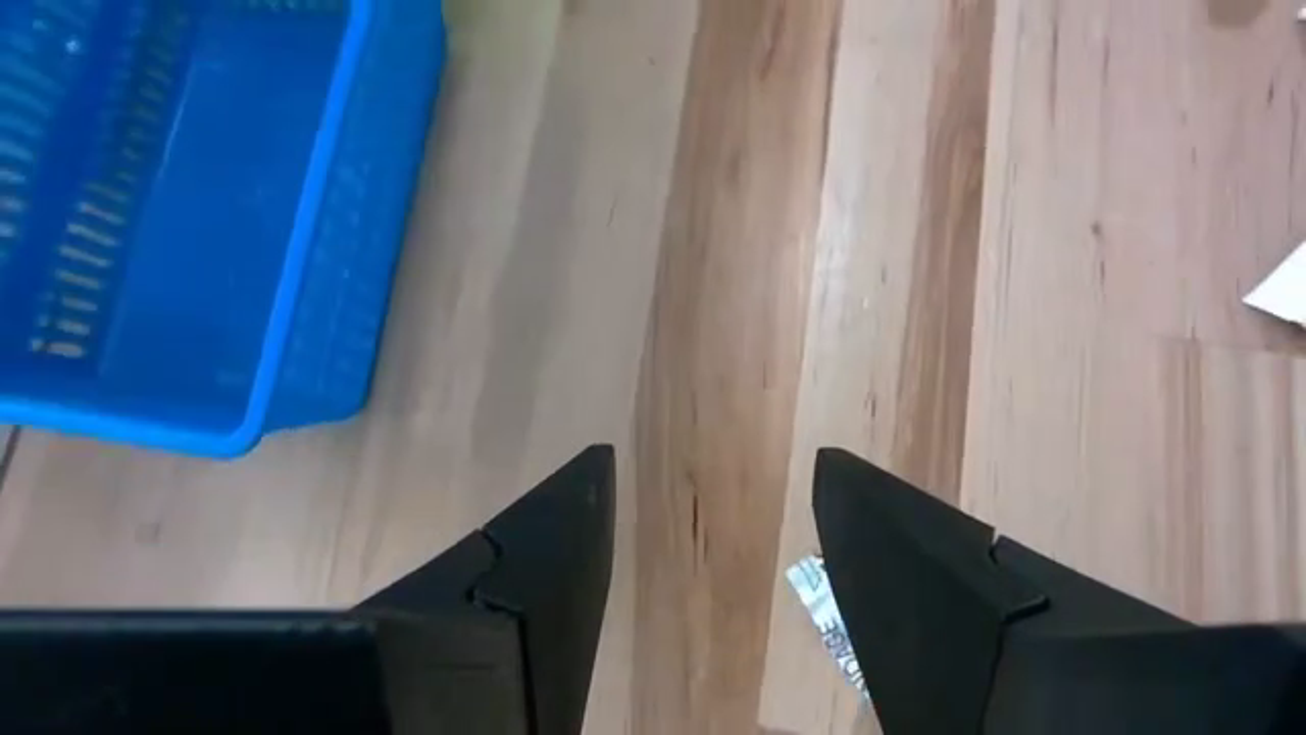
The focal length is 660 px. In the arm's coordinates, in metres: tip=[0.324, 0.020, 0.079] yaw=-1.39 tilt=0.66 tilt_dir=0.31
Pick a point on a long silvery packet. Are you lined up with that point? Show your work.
Long silvery packet: at (805, 574)
Where the gripper would land, going straight down: (722, 524)
Error right in the picture ≈ 0.020 m
Error up in the picture ≈ -0.012 m
Picture right, in the arm's axes = (cos(yaw), sin(yaw)) = (cos(-1.39), sin(-1.39)) = (0.180, -0.984)
Picture up, in the arm's axes = (-sin(yaw), cos(yaw)) = (0.984, 0.180)
Move = error right × picture right + error up × picture up = 0.020 × (0.180, -0.984) + (-0.012) × (0.984, 0.180) = (-0.008, -0.022) m
Target = tip + move = (0.324, 0.020) + (-0.008, -0.022) = (0.316, -0.002) m
Length of the move = √((-0.008)² + (-0.022)²) = 0.023 m
Lined up (within 0.02 m)? 0.023 ≥ 0.02, so no
